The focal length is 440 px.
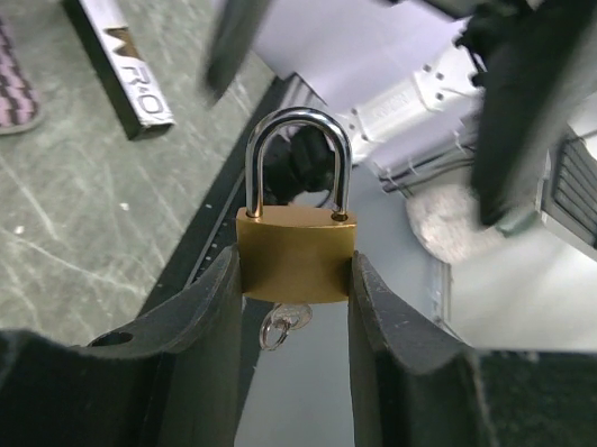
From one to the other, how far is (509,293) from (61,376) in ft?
4.48

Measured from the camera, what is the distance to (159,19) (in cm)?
63.4

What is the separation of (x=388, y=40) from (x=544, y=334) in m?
1.08

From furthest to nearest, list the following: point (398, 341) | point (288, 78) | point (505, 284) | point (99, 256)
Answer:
1. point (505, 284)
2. point (288, 78)
3. point (99, 256)
4. point (398, 341)

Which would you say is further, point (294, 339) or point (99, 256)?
point (294, 339)

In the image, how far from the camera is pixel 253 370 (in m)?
0.53

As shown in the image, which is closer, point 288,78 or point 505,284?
point 288,78

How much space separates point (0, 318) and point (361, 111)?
0.42 metres

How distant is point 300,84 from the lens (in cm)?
85.4

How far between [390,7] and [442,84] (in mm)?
319

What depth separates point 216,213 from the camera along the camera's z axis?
0.58 m

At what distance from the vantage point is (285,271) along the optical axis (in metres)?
0.14

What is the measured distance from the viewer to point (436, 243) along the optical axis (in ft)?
3.12

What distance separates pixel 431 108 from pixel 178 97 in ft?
1.11

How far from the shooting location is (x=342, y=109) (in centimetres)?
89.7

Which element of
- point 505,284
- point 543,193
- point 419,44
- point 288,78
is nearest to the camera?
point 543,193

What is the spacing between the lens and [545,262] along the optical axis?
1.12 metres

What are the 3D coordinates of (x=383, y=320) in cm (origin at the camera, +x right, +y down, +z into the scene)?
(1.7, 1.9, 8.8)

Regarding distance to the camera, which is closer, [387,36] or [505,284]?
[387,36]

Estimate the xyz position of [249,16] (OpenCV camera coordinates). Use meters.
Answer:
(-0.011, -0.046, 0.097)

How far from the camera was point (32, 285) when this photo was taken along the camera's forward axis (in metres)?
0.40

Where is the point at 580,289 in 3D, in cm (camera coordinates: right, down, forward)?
(77.7, 18.2, 117.1)

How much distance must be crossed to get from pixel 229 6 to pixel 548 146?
78 millimetres
